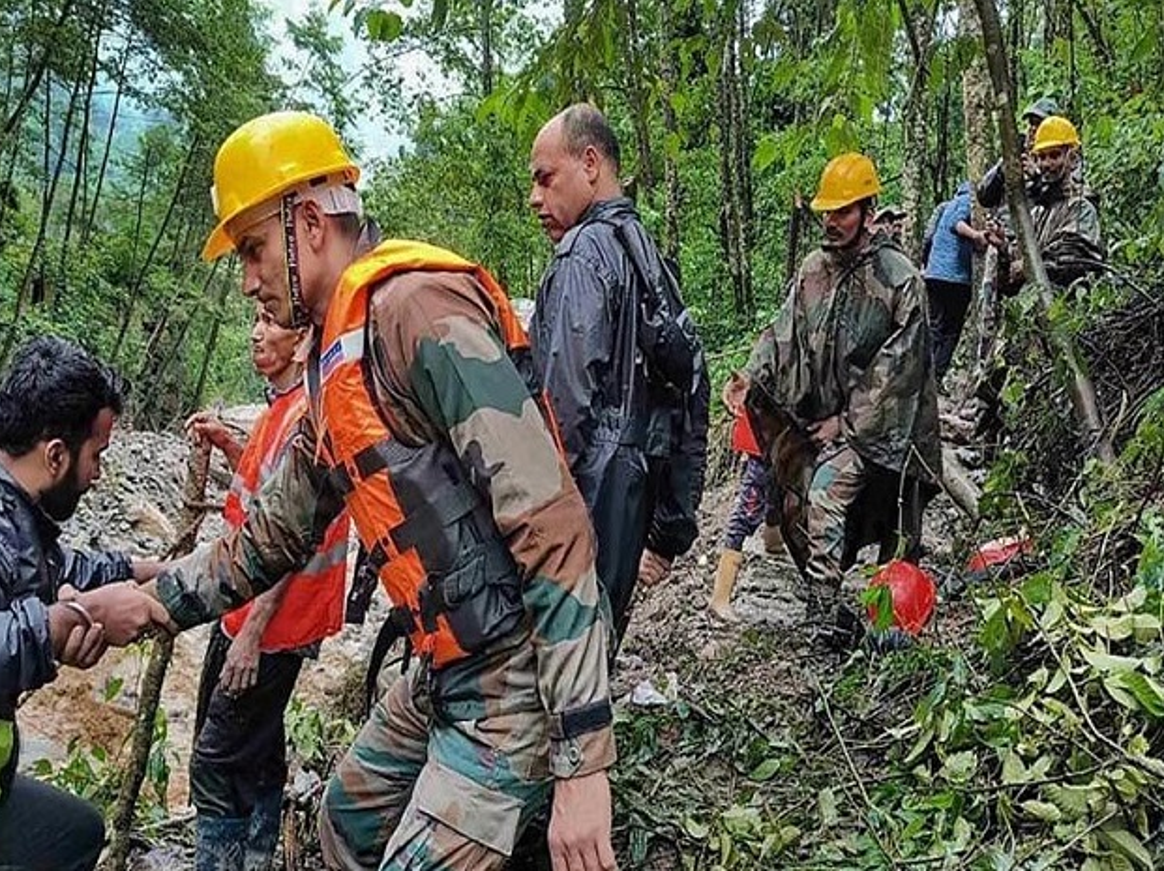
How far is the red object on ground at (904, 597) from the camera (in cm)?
417.2
